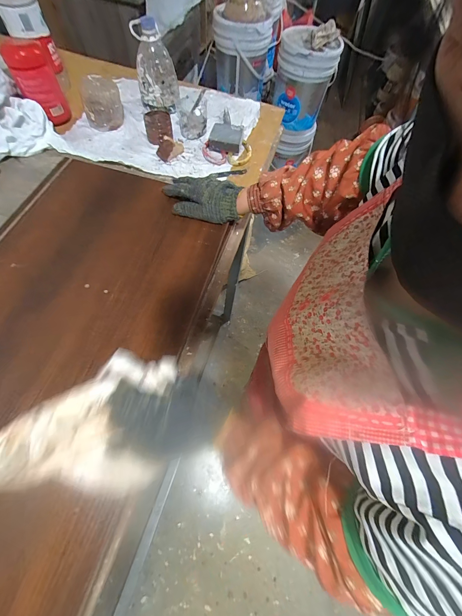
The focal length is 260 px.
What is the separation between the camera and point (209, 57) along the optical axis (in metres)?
1.318

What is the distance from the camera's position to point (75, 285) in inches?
16.19

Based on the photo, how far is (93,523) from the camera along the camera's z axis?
0.923ft

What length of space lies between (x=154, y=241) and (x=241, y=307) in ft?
3.156

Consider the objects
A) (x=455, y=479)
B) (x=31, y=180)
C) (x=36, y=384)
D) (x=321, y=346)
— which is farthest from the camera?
(x=31, y=180)

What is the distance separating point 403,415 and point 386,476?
0.044 meters

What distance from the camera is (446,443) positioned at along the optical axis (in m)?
0.150

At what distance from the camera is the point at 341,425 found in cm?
19.1

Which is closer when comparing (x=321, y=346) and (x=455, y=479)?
(x=455, y=479)

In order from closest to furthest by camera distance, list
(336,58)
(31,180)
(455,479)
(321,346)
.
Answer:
(455,479), (321,346), (31,180), (336,58)

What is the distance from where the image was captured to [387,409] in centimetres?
17.7

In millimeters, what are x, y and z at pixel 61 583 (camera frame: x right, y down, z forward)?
(-171, 277, 259)

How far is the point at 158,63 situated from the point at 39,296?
620 mm

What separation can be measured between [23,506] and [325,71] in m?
1.746

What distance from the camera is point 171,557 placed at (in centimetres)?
91.9

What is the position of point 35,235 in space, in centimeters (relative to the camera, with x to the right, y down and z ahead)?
(-33.8, -12.5, 44.5)

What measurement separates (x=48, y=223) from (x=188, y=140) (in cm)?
39.3

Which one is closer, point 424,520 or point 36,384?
point 424,520

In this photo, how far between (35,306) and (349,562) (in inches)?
19.14

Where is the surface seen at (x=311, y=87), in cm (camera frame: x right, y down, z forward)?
(39.0, -106.6, 124.5)

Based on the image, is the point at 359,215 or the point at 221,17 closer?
the point at 359,215

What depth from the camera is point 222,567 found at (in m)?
0.919

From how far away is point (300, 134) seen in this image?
147.0cm
